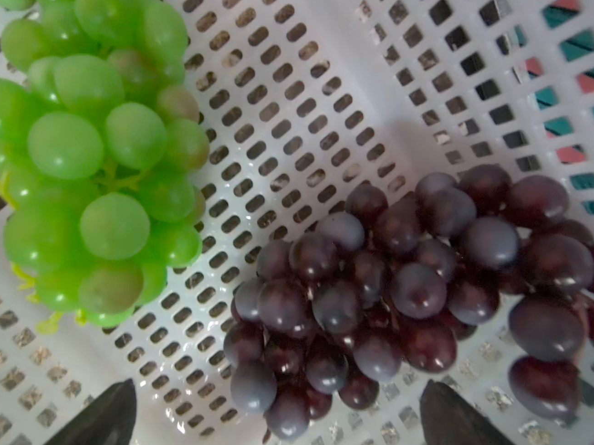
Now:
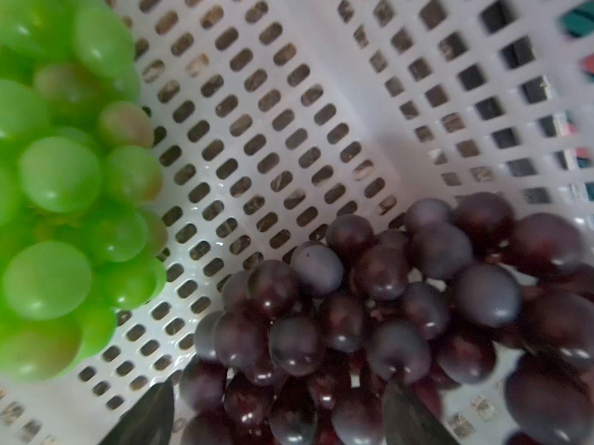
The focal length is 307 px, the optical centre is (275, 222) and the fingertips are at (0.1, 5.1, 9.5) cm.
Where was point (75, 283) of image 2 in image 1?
[138, 230]
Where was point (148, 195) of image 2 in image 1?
[197, 164]
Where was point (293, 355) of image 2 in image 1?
[325, 305]
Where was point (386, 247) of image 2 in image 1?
[400, 209]
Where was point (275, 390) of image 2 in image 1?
[307, 342]
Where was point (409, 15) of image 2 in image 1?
[420, 13]
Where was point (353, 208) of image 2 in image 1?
[368, 185]
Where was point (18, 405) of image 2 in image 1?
[60, 367]
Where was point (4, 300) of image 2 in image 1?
[82, 242]
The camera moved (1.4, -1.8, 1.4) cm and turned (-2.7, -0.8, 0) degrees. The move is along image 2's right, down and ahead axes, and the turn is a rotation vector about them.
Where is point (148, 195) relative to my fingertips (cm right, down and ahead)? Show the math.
Match in image 1: (197, 164)
Lens distortion: small
Without the rotation = (197, 164) rotated by (2.7, 0.8, 0) degrees = (201, 149)
Disparity in x = 201 - 148 = 53 px
Pixels from centre = 201 - 275 = -74 px
Depth = (focal length * move right - pixels from centre * move ahead) / disparity = (307 * 1.4 - (-74) * 1.4) / 53 = (429.8 - (-103.6)) / 53 = 533.4 / 53 = 10.1 cm
Right of the camera = (x - centre x) * depth / focal length = (148 - 275) * 10.1 / 307 = -4.2 cm
Down from the camera = (y - centre y) * depth / focal length = (195 - 222) * 10.1 / 307 = -0.9 cm
Offset = (right, down, depth) - fingertips = (-4.2, -0.9, 10.1) - (0.1, 5.1, 9.5) = (-4.3, -6.0, 0.6) cm
Between the fingers? no
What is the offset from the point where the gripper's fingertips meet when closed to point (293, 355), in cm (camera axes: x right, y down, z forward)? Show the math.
Match in image 1: (325, 305)
Lens distortion: small
Without the rotation = (325, 305) rotated by (2.7, 0.8, 0) degrees = (329, 290)
Disparity in y = 290 - 355 = -65 px
Pixels from centre = 290 - 222 = 68 px
Depth = (focal length * move down - pixels from centre * move ahead) / disparity = (307 * (-1.8) - 68 * 1.4) / (-65) = (-552.6 - 95.2) / (-65) = -647.8 / (-65) = 10.0 cm
Right of the camera ≈ 0.6 cm
Down from the camera ≈ 4.0 cm
Offset = (right, down, depth) - fingertips = (0.6, 4.0, 10.0) - (0.1, 5.1, 9.5) = (0.5, -1.1, 0.5) cm
Between the fingers? maybe
